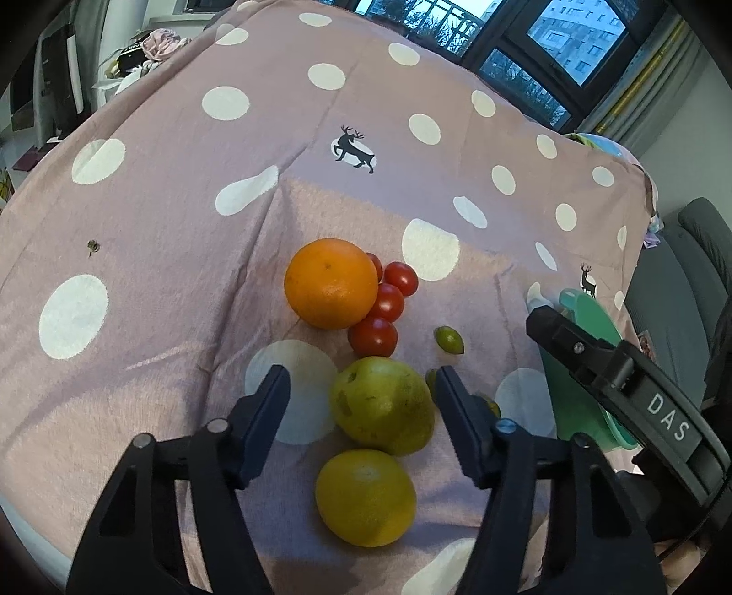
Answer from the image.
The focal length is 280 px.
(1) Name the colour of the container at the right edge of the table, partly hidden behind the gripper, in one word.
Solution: Green
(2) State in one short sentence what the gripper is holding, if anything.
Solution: The gripper is not holding anything.
(3) Guess how far the cloth at (x=183, y=184) is from the lens. Tell me briefly.
Solution: Estimated at 20.9 centimetres.
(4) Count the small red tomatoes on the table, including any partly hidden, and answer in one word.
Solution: Four
